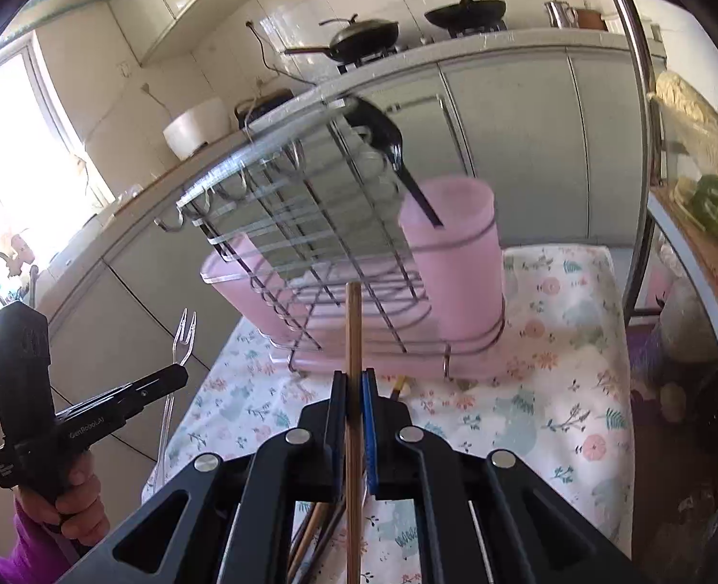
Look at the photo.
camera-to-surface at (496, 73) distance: 59.0cm
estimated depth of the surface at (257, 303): 28.7cm
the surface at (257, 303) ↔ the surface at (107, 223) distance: 70.2cm
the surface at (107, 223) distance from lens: 58.8cm
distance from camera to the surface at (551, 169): 72.8cm
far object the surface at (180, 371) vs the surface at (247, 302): The surface at (247, 302)
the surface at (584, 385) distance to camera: 18.3cm
